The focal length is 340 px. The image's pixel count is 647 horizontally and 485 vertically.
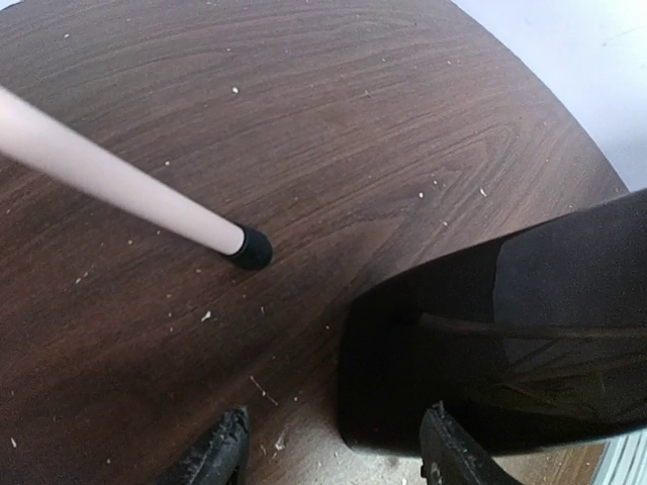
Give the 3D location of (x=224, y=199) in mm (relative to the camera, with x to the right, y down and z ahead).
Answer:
(-60, -29, 180)

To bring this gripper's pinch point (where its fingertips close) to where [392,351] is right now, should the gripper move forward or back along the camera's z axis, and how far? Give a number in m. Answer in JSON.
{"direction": "forward", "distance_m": 0.035}

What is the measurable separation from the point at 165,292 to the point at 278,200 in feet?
0.27

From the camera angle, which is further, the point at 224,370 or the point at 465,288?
the point at 224,370

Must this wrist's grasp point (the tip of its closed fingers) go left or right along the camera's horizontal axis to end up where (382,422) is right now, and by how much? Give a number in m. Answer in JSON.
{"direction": "right", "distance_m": 0.019}

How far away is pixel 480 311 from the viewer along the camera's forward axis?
98mm

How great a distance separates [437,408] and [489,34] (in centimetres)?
61.9

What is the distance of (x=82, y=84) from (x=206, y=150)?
0.12 m

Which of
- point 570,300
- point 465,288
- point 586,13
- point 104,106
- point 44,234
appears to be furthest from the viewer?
point 586,13

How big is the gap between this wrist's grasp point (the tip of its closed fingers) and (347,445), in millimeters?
66

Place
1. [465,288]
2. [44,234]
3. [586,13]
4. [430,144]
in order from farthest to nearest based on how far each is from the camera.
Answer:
[586,13]
[430,144]
[44,234]
[465,288]

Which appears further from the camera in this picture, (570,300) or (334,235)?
(334,235)

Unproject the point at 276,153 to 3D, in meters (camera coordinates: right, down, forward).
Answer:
(-0.035, -0.062, 0.204)

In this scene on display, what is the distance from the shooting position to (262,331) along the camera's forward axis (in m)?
0.16

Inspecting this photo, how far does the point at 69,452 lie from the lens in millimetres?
102

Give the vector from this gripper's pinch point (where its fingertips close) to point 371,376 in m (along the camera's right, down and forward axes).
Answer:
(0.015, 0.000, 0.043)

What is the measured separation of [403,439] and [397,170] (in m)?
0.18

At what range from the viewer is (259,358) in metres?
0.15

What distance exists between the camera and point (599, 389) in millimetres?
56

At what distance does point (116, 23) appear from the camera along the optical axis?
0.696 ft

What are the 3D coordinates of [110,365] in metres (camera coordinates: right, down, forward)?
(-0.101, 0.051, 0.126)

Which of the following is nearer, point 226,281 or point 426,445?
point 426,445

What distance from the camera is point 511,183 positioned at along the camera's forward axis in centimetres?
27.8

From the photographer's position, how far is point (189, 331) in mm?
146

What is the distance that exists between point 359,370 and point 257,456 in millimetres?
62

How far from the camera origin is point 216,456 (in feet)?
0.22

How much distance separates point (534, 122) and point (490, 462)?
0.43 m
